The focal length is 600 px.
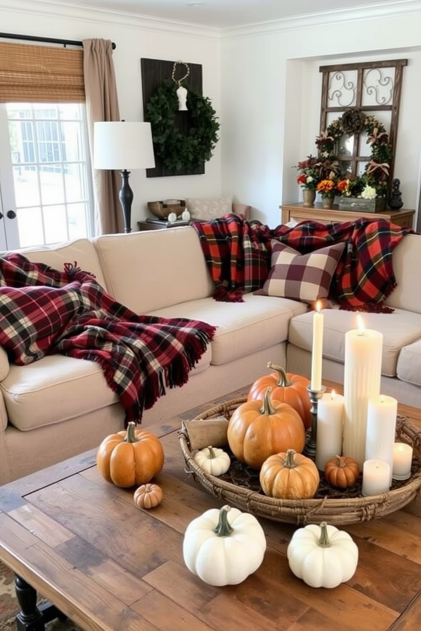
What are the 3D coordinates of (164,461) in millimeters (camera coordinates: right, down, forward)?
(-122, 387, 1590)

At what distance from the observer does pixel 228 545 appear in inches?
44.4

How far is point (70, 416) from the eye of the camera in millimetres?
2244

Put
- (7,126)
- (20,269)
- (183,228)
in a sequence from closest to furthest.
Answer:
(20,269), (183,228), (7,126)

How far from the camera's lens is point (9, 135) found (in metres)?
4.43

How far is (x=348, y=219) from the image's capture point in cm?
489

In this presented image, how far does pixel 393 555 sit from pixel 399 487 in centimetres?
18

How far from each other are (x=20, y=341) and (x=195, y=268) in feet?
4.24

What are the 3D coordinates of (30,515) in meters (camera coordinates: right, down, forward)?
(-0.41, 0.46, 1.38)

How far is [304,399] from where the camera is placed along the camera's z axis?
1.59 metres

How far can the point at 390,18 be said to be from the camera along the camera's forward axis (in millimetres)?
4641

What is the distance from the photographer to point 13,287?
2.55 meters

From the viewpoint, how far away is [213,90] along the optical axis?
578 cm

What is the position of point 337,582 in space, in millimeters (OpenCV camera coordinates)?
(237, 498, 1115)

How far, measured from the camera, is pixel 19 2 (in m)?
4.21

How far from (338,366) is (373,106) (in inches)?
121

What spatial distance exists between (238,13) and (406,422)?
14.2ft

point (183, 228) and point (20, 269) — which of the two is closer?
point (20, 269)

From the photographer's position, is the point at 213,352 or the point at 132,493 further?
the point at 213,352

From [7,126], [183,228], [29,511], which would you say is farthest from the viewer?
[7,126]

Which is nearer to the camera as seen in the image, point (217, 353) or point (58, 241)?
point (217, 353)

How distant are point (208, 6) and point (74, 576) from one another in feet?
15.0

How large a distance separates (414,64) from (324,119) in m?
0.90
